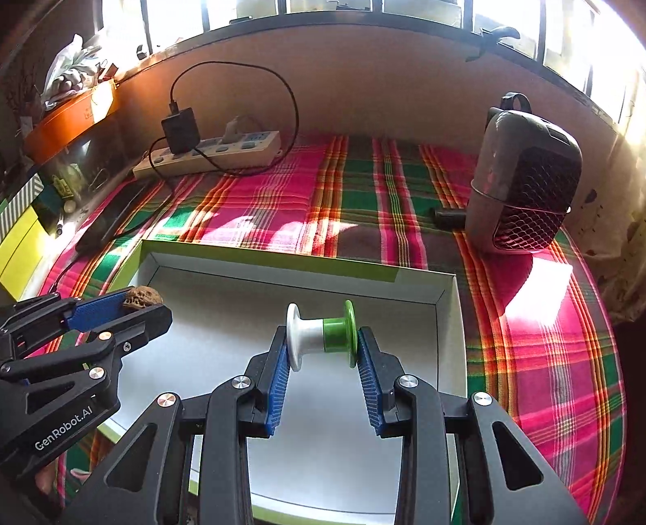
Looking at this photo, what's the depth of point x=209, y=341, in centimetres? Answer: 15.3 cm
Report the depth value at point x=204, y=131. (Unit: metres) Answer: 0.392 m
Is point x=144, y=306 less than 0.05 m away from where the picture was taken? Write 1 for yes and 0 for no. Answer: 0
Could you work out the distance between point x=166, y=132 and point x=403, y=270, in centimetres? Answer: 37.9 cm
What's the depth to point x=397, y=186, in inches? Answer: 10.7 in
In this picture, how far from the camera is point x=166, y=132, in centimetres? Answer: 28.9 cm
